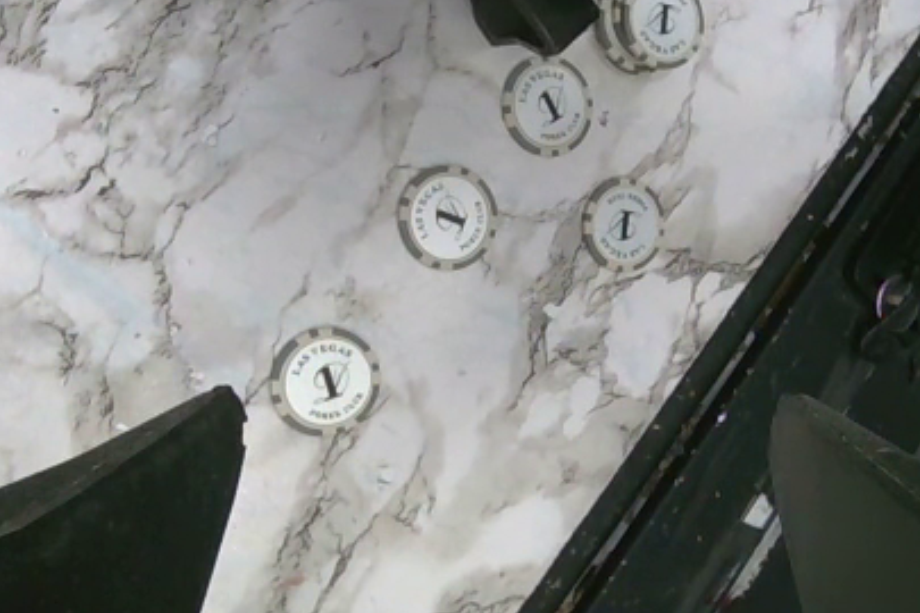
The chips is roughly 37 millimetres across.
